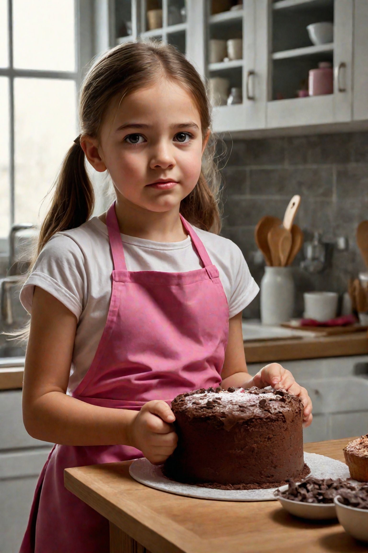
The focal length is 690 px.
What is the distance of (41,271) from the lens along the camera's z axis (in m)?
1.03

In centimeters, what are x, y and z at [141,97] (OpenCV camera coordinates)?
(-6, -27, 102)

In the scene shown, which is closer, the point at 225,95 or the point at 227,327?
the point at 227,327

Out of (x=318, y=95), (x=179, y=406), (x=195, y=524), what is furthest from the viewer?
(x=318, y=95)

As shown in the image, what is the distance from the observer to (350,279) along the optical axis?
8.79ft

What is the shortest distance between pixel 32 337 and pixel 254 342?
4.34 ft

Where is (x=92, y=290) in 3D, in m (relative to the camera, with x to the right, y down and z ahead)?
(-0.14, 0.02, 1.04)

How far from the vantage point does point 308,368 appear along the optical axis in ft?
7.48

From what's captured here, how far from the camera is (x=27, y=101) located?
3008 mm

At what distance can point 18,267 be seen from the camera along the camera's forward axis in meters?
2.22

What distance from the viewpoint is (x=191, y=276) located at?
1.12m

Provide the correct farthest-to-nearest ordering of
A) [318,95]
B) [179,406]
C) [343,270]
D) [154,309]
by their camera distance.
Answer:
[343,270] > [318,95] > [154,309] > [179,406]

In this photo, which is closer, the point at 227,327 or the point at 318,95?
the point at 227,327

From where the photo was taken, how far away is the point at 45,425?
3.16 ft

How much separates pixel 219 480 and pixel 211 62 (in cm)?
209

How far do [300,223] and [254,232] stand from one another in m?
0.20

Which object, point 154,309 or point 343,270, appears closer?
point 154,309

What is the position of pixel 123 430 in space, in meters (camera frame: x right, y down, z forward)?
(-0.08, 0.20, 0.91)

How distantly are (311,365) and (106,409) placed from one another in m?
1.45

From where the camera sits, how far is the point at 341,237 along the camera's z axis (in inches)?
107

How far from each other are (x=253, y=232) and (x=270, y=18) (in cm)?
93

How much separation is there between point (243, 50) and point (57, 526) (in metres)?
1.94

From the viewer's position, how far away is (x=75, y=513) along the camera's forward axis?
1027 mm
